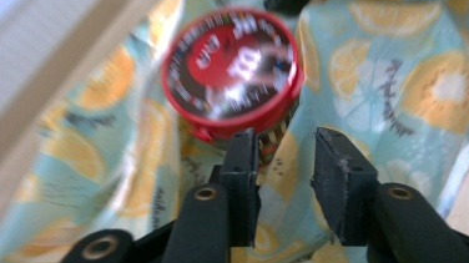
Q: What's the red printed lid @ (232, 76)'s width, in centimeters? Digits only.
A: 6.1
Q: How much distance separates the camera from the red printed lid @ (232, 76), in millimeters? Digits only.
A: 119
